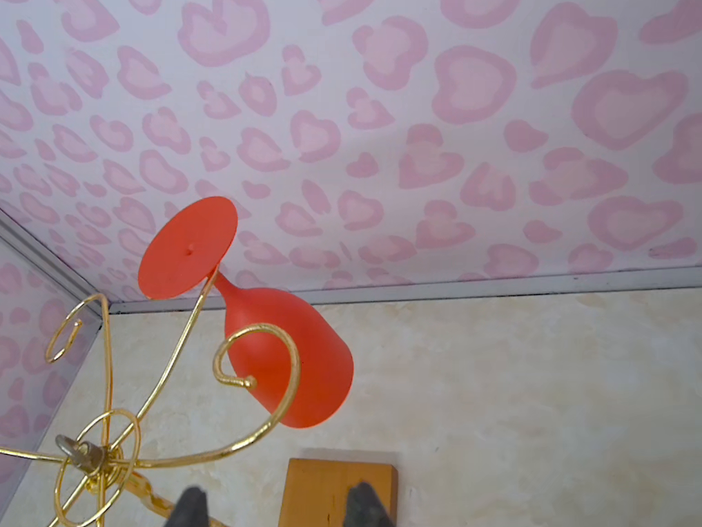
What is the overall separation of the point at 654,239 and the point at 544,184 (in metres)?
0.12

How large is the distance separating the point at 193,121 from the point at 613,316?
18.96 inches

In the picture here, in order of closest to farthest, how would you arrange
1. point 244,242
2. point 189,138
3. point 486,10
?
point 486,10 < point 189,138 < point 244,242

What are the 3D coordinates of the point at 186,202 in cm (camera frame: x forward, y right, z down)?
(61.6, -23.3, -8.1)

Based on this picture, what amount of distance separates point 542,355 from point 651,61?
0.27 meters

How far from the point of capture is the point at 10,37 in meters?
0.46

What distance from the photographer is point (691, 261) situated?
53.3cm

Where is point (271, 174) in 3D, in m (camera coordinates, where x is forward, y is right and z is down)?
(0.548, -0.100, -0.101)

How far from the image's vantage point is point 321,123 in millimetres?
480

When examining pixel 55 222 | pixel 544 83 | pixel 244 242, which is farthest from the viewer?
pixel 55 222

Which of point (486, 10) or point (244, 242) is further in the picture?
point (244, 242)

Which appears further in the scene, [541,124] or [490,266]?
[490,266]

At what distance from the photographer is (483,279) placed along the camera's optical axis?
61.6 centimetres

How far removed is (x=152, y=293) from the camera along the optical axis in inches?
10.33

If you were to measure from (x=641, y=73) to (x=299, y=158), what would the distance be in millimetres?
307

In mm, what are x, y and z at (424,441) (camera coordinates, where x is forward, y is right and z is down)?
(511, 70, 172)

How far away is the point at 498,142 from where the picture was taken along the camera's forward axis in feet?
1.52

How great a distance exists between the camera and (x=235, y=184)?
0.57 meters

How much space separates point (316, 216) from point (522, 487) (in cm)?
33.9

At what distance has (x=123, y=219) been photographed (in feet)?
2.23

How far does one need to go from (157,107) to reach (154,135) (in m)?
0.04

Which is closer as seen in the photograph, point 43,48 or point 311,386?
point 311,386

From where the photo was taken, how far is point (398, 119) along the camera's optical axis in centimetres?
46.2
